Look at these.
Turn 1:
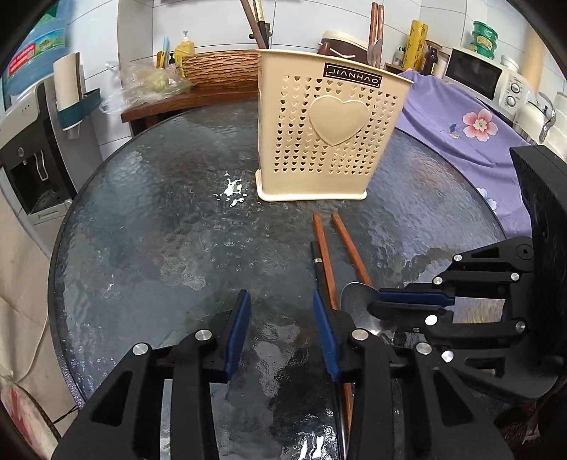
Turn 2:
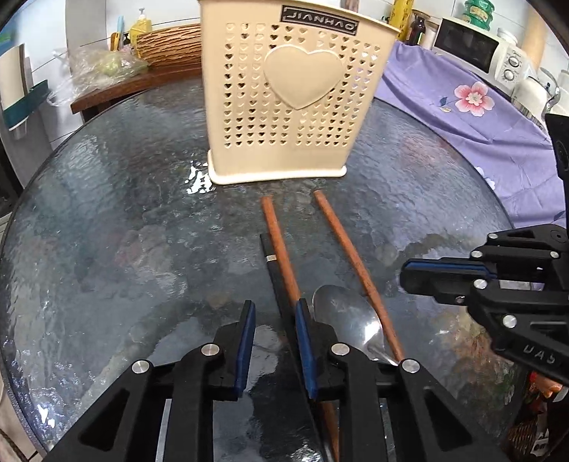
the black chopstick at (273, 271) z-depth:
5.9 inches
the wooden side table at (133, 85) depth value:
18.1 inches
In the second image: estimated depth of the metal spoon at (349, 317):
4.5 inches
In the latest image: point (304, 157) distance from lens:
7.9 inches
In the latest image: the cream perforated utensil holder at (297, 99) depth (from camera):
5.8 inches
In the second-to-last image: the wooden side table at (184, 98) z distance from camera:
21.0 inches
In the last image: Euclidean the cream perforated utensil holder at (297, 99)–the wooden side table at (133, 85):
24.4 inches
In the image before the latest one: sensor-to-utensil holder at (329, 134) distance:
7.0 inches
